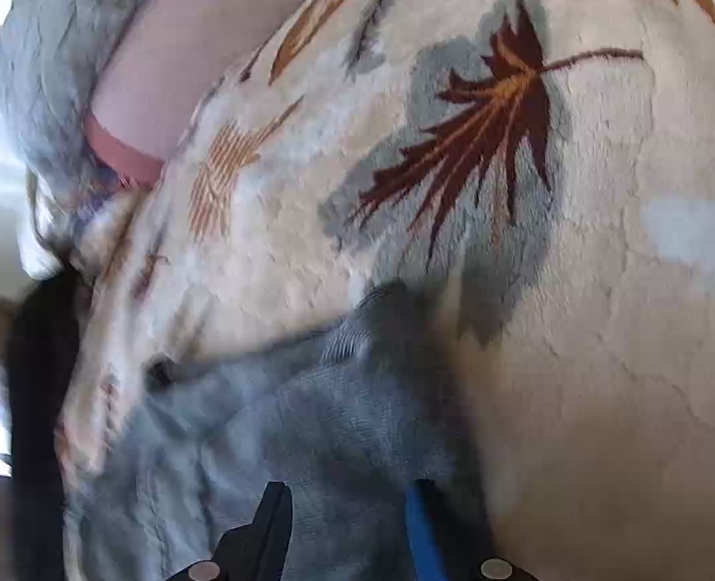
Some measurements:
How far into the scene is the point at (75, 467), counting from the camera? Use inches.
Roughly 17.5 in.
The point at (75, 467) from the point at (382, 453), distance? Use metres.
It's about 0.557 m.
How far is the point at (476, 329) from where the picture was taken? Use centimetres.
Its depth is about 11.4 cm.
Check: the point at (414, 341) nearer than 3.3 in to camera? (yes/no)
No
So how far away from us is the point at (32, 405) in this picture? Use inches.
Roughly 21.4 in from the viewpoint.
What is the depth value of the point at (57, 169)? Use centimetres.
Roughly 57.1 cm.
